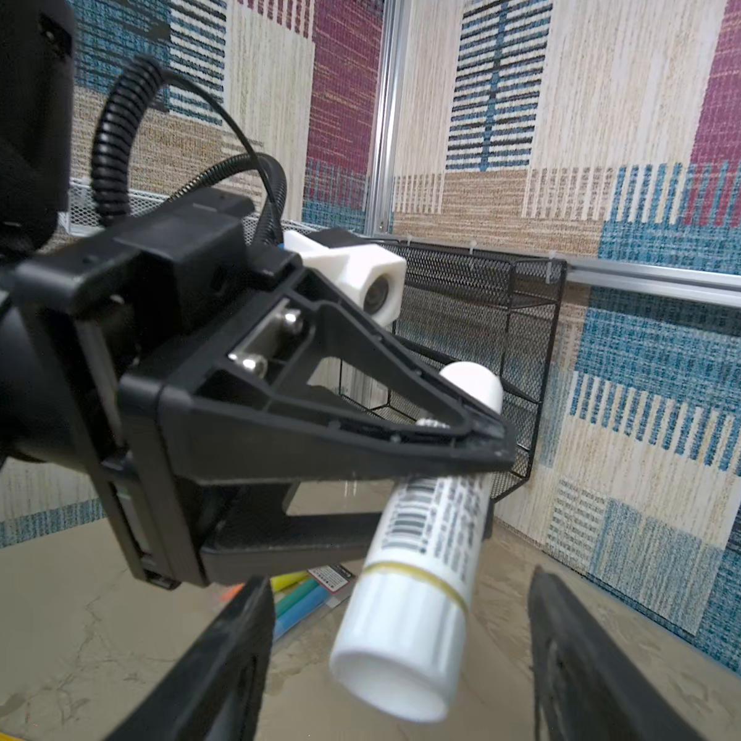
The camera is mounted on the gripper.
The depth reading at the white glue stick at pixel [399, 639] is three inches.
